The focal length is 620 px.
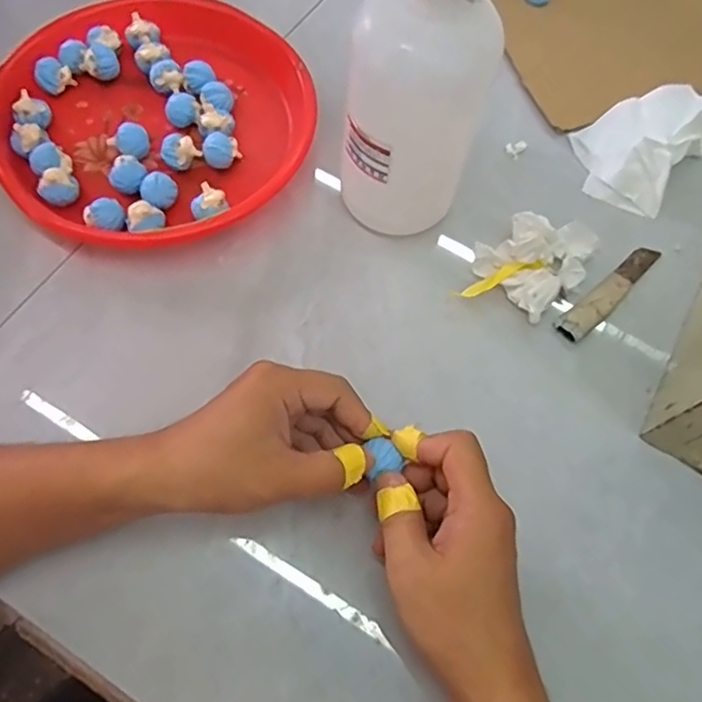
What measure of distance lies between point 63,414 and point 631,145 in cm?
48.8

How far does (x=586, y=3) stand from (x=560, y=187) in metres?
0.24

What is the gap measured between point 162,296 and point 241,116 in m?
0.19

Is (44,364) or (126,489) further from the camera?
(44,364)

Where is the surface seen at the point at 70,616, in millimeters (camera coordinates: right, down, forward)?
(-168, 159, 375)

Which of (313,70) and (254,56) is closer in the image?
(254,56)

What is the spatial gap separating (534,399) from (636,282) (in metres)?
0.14

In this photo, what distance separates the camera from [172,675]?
0.37 metres

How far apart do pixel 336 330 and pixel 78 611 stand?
24.5 cm

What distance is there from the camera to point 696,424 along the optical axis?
0.38m

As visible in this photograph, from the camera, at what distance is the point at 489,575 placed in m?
0.32

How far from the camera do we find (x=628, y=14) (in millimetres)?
610

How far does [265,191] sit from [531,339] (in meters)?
0.23

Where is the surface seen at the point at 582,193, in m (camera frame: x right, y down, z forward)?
(0.196, -0.134, 0.520)

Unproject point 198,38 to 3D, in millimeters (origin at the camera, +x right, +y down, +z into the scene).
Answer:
(-136, -279, 544)

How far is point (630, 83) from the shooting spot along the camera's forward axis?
0.58m

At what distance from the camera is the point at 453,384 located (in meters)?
0.45

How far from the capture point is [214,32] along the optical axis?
1.761ft

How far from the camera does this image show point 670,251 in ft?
1.64

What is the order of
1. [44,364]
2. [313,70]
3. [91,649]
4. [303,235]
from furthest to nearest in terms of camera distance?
[313,70] → [303,235] → [44,364] → [91,649]

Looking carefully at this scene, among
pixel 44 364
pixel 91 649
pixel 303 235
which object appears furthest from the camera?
pixel 303 235

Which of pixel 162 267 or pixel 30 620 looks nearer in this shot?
pixel 30 620

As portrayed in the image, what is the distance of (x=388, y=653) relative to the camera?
0.37 metres
